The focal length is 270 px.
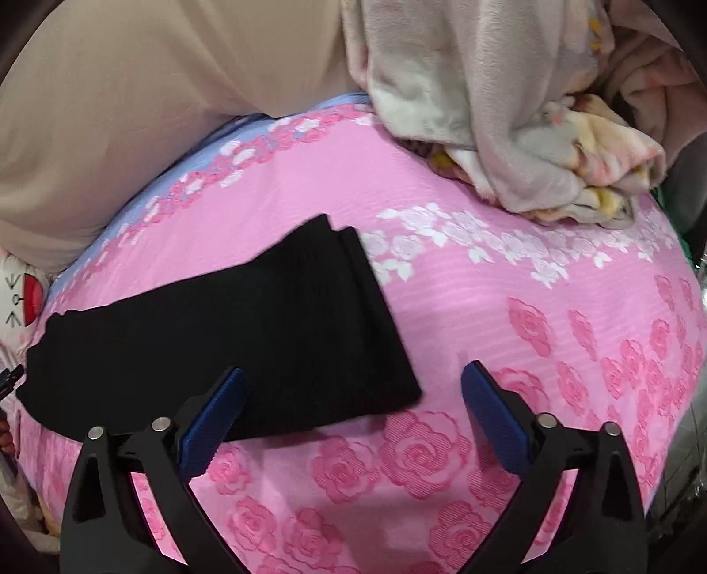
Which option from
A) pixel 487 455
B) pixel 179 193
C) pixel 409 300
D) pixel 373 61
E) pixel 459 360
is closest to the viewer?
pixel 487 455

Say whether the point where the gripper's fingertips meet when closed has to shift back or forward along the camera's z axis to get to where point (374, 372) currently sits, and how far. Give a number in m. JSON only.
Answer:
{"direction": "back", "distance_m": 0.023}

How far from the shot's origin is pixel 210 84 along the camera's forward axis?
0.28m

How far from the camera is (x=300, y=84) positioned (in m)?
0.30

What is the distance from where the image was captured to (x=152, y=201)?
358 mm

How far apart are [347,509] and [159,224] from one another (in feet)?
1.21

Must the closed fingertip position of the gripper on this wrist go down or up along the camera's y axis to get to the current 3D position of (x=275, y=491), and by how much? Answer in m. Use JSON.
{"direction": "down", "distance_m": 0.050}

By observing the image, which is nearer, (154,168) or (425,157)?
(425,157)

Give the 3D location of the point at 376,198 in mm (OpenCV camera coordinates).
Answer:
(16, -58, 170)

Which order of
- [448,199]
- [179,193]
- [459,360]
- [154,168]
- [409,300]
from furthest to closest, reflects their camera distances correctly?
[154,168], [179,193], [448,199], [409,300], [459,360]

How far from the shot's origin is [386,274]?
0.14m

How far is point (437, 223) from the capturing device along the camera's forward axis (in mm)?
150

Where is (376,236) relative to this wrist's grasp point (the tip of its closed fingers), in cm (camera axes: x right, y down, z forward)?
(1.3, -6.6, 2.5)

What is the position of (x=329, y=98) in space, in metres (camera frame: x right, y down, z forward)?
(-0.032, -0.271, 0.320)

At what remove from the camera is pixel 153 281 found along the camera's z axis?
0.21 meters

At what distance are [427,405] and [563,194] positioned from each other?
161 millimetres

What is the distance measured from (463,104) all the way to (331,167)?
0.401 feet

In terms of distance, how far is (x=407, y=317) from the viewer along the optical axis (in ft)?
0.41

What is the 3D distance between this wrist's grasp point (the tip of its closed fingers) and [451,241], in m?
0.08

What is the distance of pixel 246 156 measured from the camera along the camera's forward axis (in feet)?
0.95

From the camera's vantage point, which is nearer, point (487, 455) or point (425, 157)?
point (487, 455)

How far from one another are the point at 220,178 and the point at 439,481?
1.130 ft

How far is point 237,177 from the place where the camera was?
0.26m

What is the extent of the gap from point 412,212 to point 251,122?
36.2 centimetres

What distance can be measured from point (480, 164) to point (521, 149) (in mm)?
35

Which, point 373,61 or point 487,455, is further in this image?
point 373,61

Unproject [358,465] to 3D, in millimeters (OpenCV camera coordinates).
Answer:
(3, 70, 90)
